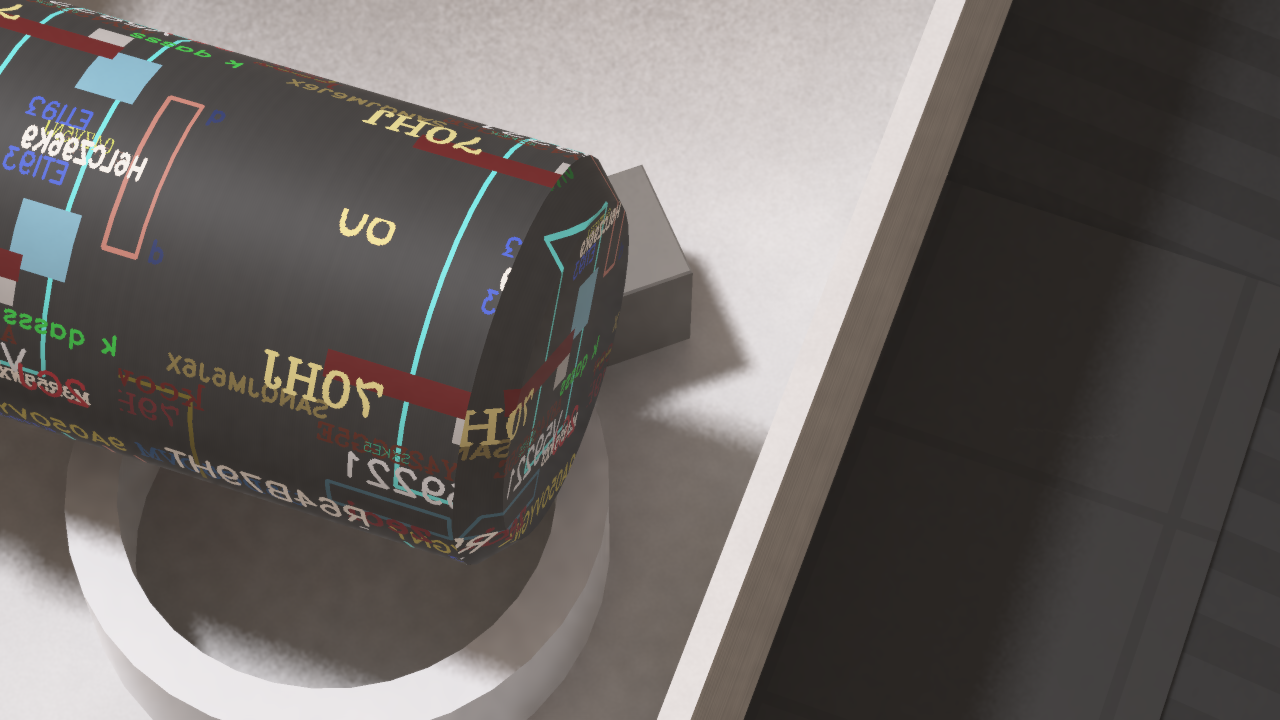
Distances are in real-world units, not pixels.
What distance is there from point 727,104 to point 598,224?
0.374ft

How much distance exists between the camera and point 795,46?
617mm

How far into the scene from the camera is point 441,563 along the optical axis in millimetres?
564

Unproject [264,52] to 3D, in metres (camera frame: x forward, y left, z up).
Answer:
(0.616, 0.073, 0.060)

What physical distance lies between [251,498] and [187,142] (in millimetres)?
95

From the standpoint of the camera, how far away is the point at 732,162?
605 mm

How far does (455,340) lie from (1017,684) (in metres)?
0.136

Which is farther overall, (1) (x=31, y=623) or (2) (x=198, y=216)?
(1) (x=31, y=623)

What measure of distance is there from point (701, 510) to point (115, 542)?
10.5 cm

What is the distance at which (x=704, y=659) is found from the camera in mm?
477

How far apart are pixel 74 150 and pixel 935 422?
0.173 metres

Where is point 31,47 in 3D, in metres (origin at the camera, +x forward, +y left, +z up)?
(0.507, 0.098, 0.050)

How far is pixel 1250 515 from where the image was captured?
0.574m

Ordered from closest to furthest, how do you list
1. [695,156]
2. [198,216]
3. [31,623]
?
1. [198,216]
2. [31,623]
3. [695,156]

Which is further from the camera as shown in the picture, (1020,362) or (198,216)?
(1020,362)

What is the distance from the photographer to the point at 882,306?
1.847 ft

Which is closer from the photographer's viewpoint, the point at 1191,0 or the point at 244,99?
the point at 244,99

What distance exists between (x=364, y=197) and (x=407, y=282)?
0.053 ft

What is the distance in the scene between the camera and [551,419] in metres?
0.511

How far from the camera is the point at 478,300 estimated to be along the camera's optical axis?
48.1 centimetres

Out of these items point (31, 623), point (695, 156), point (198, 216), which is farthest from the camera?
point (695, 156)

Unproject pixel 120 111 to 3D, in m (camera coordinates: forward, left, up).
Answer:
(0.498, 0.082, 0.039)

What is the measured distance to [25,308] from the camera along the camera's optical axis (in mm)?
497
